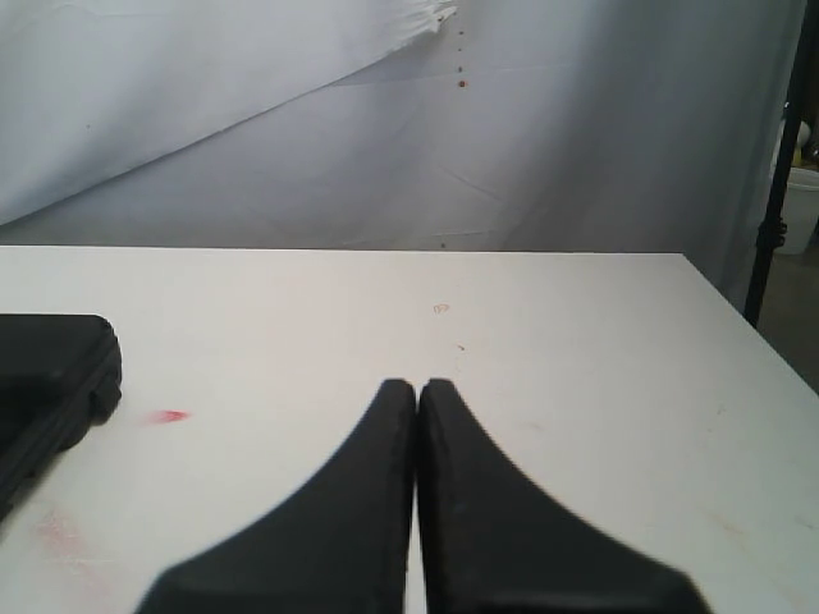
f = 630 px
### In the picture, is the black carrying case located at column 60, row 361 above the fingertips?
Yes.

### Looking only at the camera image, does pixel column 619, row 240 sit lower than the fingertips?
No.

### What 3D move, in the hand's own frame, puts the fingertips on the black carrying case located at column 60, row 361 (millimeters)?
Left: 219 mm / down: 115 mm / forward: 263 mm.

